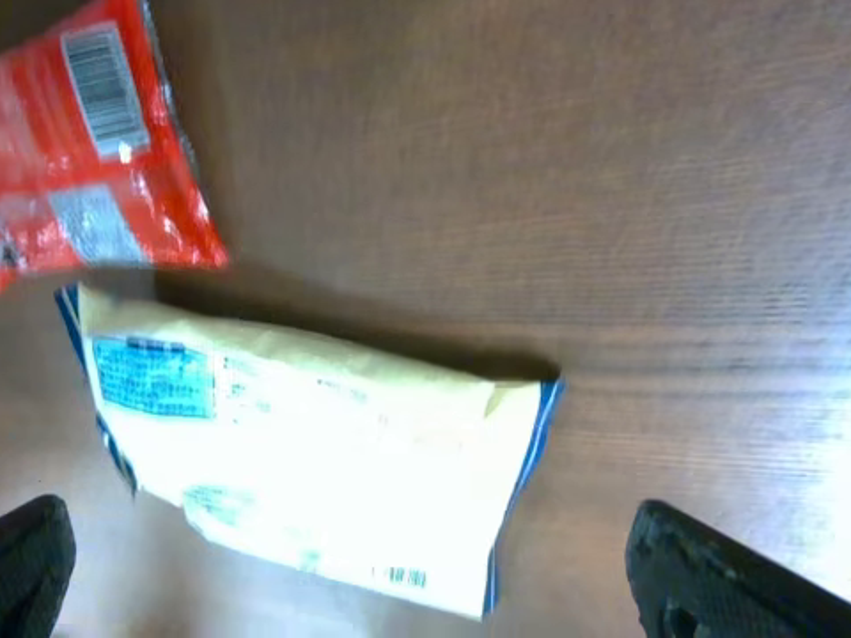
From the tips of the fingers, how far forward along the approach axis is the red plastic snack packet at pixel 23,142, in centimeters? Roughly is fine. Leave out the unit.
16
Tell me the sideways offset of the red plastic snack packet at pixel 23,142 relative to the end effector. I need it in centimeters. Roughly is fine. Leave out the unit. Use signs: + is right.
-13
